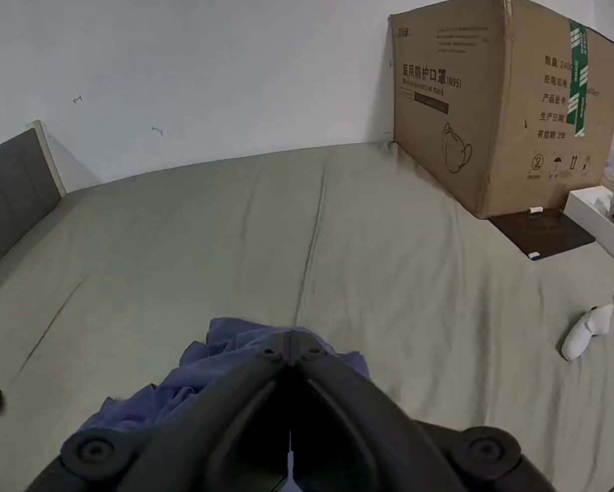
Q1. is the spot at (376, 104) closer than 2 m to the camera
A. Yes
B. No
A1. A. Yes

Q2. is the spot at (422, 179) closer than 1.1 m to the camera
A. No
B. Yes
A2. B. Yes

Q3. is the spot at (54, 249) closer than 1.5 m to the camera
A. No
B. Yes
A3. B. Yes

Q4. is the spot at (74, 327) closer than 1 m to the camera
A. No
B. Yes
A4. B. Yes

